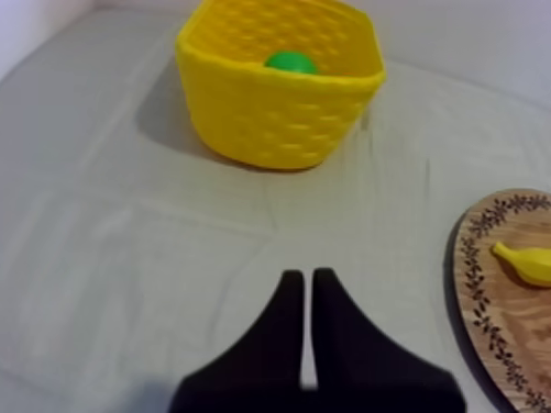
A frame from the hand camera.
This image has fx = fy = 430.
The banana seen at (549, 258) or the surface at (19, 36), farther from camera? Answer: the surface at (19, 36)
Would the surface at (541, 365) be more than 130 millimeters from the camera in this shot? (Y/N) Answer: Y
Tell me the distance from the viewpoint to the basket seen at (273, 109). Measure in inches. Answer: 14.0 inches
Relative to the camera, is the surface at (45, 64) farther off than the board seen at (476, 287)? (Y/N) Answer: Y
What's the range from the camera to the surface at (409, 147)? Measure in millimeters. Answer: 505 millimeters
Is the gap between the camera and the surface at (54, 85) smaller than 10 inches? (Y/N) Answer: N
